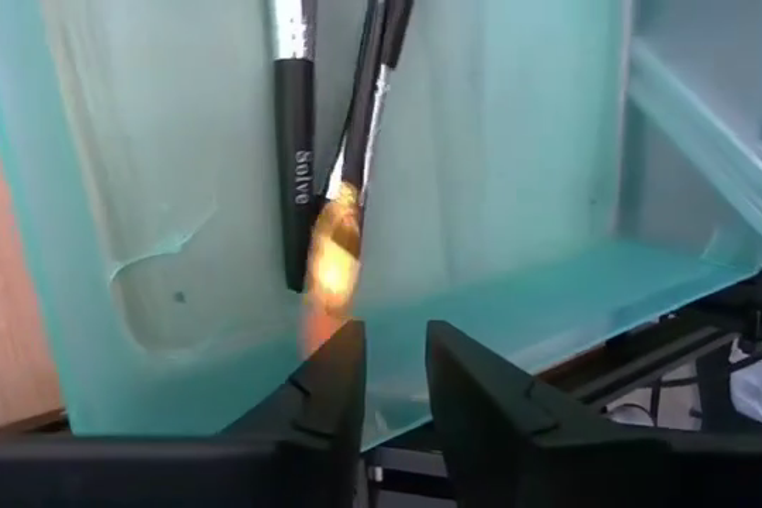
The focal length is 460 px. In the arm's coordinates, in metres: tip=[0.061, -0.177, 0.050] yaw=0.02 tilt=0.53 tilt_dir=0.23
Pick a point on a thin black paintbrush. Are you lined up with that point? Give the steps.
Thin black paintbrush: at (294, 225)
Going straight down, the gripper lands at: (314, 285)
Error right in the picture ≈ -0.006 m
Error up in the picture ≈ 0.020 m
Picture right, in the arm's axes = (cos(yaw), sin(yaw)) = (cos(0.02), sin(0.02)) = (1.000, 0.020)
Picture up, in the arm's axes = (-sin(yaw), cos(yaw)) = (-0.020, 1.000)
Move = error right * picture right + error up * picture up = -0.006 * (1.000, 0.020) + 0.020 * (-0.020, 1.000) = (-0.006, 0.020) m
Goal = tip + move = (0.061, -0.177) + (-0.006, 0.020) = (0.055, -0.157) m
Distance to move = sqrt((-0.006)^2 + 0.020^2) = 0.021 m
Lined up (within 0.02 m)? 0.021 >= 0.02, so no
